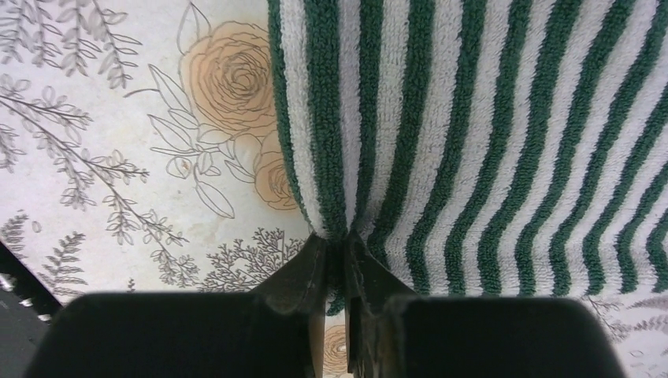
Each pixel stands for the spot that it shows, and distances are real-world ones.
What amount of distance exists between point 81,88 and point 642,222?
0.24m

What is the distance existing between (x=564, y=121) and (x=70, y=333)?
158 mm

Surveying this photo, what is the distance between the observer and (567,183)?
0.473 feet

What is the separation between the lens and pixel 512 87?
12.5 cm

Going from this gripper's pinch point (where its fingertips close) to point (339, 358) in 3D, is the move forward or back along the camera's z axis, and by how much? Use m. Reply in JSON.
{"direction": "forward", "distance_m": 0.040}

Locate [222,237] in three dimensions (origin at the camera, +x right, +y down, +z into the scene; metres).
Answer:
(-0.050, 0.019, 0.148)

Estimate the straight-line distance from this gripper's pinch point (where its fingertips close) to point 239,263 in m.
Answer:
0.05

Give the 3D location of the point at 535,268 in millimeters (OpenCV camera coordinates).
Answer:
(92, 35, 158)

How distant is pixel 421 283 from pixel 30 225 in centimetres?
16.2

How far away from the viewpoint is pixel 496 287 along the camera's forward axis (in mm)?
155

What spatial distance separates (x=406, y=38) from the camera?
114 millimetres

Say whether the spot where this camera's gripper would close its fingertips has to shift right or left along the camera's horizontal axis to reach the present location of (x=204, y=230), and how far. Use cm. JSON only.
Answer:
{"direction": "left", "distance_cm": 5.6}

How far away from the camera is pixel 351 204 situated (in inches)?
5.15

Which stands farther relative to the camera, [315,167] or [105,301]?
[315,167]

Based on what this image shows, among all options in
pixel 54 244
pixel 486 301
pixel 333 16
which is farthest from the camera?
pixel 54 244

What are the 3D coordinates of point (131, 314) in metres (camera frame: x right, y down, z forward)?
(-0.020, 0.012, 0.033)

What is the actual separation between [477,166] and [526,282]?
65 mm

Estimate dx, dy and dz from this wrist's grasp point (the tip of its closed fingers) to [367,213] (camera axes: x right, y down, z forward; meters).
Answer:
(0.013, -0.009, -0.008)

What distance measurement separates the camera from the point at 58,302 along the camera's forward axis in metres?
0.15

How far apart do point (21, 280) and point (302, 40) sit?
0.506ft

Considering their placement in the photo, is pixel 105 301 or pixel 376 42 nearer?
pixel 105 301

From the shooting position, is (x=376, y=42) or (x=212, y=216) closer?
(x=376, y=42)

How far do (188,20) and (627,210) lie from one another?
0.20 meters

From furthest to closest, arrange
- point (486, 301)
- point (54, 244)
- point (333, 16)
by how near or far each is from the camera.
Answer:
point (54, 244) > point (333, 16) > point (486, 301)

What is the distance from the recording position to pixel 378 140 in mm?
127

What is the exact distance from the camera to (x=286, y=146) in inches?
4.63

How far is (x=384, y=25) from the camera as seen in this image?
113 millimetres
